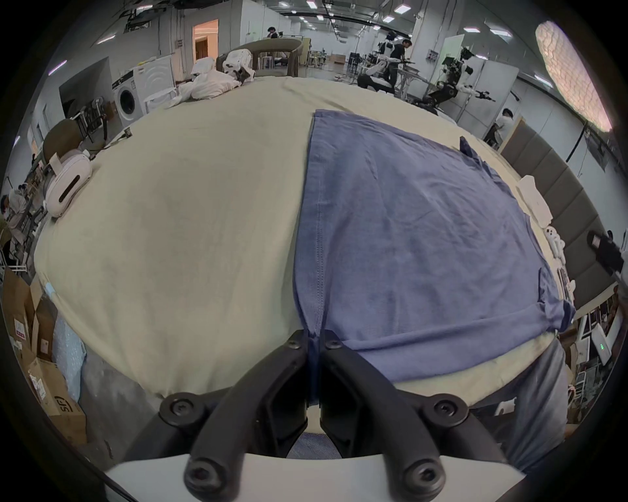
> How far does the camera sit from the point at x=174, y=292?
around 4.8 in
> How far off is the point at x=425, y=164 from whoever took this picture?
around 10.8 in
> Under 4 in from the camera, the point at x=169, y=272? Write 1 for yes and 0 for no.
0
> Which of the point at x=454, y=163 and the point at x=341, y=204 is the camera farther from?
the point at x=454, y=163
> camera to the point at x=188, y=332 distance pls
around 4.4 in
